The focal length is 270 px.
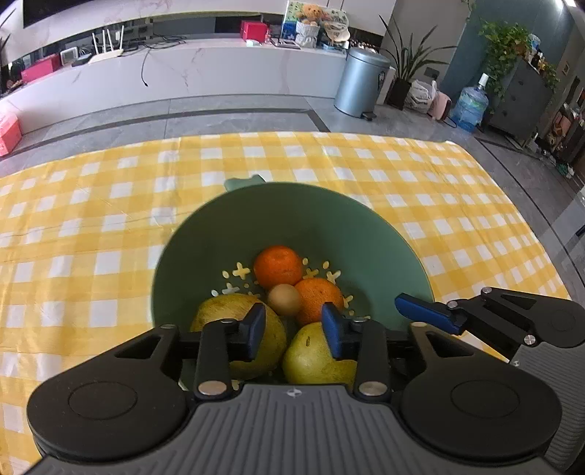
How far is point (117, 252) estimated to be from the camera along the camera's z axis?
243 mm

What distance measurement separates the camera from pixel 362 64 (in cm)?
120.9

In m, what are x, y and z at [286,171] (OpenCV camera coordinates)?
(-0.010, -0.100, 0.367)

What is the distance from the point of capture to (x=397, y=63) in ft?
5.07

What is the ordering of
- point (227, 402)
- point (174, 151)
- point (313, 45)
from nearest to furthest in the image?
point (227, 402) → point (174, 151) → point (313, 45)

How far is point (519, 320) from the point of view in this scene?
116mm

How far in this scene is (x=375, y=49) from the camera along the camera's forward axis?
153.0cm

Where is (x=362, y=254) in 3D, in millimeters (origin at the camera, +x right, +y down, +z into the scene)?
(64, 9, 245)

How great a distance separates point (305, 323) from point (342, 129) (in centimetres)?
132.7

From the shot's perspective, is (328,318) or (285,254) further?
(285,254)

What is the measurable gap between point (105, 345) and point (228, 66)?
1491 millimetres

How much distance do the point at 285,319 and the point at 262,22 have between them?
5.710 feet

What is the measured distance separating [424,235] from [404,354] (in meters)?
0.29

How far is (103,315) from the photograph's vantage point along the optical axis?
201mm

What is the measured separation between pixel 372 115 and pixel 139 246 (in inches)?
61.10

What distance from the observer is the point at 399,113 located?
1687 millimetres

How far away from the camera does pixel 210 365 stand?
0.232 feet

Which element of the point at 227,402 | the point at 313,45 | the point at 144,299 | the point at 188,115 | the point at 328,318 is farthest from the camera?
the point at 313,45

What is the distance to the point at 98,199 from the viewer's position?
0.911 feet

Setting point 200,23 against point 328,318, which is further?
point 200,23

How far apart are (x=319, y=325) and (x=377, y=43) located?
2.08 meters

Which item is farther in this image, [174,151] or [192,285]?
[174,151]

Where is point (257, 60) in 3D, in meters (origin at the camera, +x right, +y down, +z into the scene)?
(-0.200, -1.009, 1.248)
